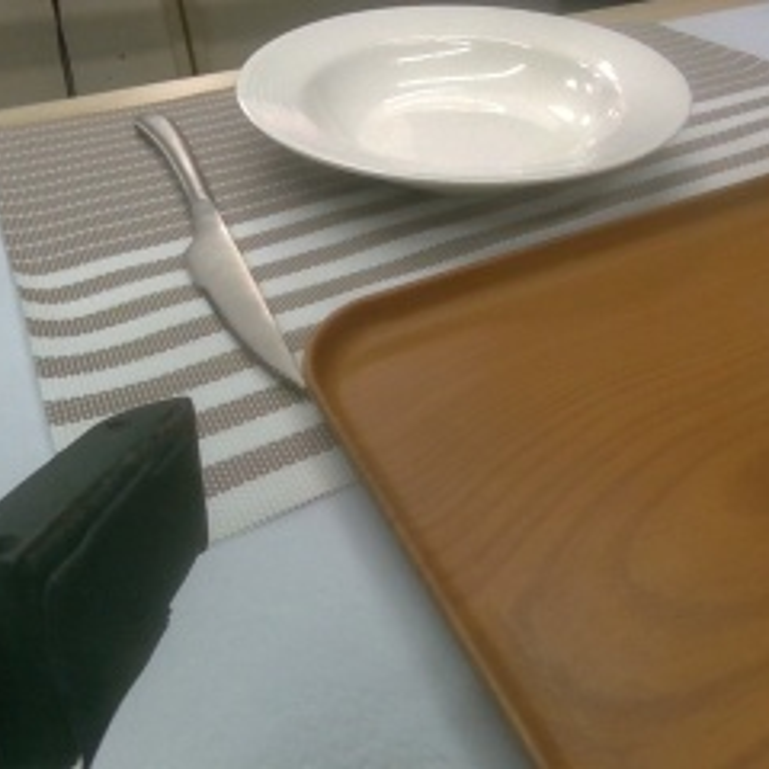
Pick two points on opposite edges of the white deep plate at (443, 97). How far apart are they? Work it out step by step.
Real size ≈ 20.3 cm
Edge pixels: (238, 97), (690, 97)
Size in the image = 690 − 238 = 452 px
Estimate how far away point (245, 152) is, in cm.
34.2
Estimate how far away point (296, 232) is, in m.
0.29
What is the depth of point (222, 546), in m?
0.18
